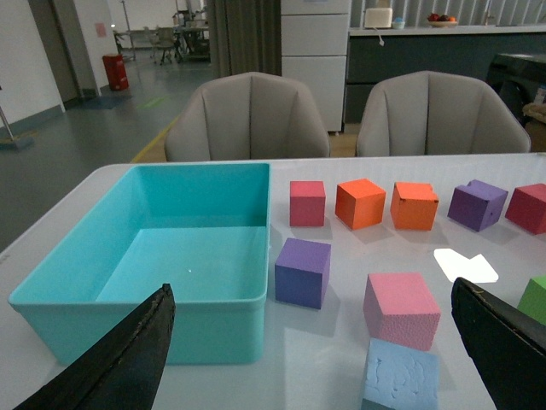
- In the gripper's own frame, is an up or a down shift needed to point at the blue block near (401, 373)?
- In the tool frame, the vertical direction toward the blue block near (401, 373) is down.
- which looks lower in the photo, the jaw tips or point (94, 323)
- Point (94, 323) is lower in the photo.
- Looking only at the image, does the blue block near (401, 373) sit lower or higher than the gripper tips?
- The blue block near (401, 373) is lower in the image.
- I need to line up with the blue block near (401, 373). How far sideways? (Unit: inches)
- 3.8 in right to line up with the blue block near (401, 373).
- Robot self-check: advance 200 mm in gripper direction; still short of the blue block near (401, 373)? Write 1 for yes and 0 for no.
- 0
